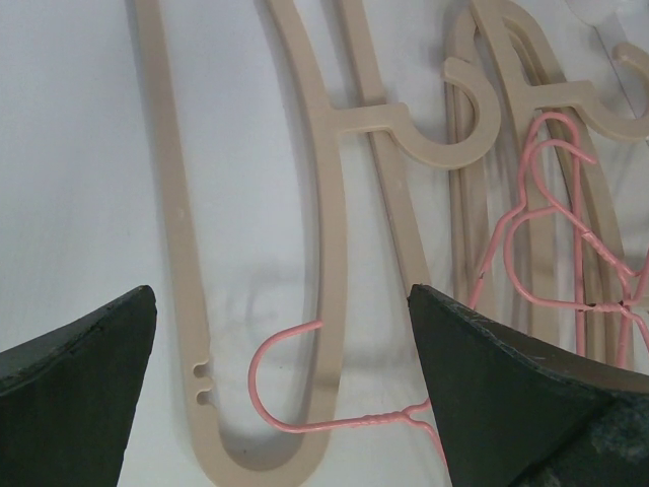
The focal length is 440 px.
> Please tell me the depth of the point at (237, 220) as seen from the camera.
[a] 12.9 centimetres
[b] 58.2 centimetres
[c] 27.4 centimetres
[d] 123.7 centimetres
c
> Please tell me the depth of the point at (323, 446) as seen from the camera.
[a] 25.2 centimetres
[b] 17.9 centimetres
a
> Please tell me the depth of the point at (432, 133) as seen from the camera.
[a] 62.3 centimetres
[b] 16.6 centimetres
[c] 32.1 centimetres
c
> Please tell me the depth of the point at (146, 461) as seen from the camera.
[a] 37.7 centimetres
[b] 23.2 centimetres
b
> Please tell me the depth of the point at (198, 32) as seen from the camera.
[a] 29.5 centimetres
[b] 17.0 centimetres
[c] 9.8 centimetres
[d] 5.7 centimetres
a
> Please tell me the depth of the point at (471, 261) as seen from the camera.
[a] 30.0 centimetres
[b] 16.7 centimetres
a
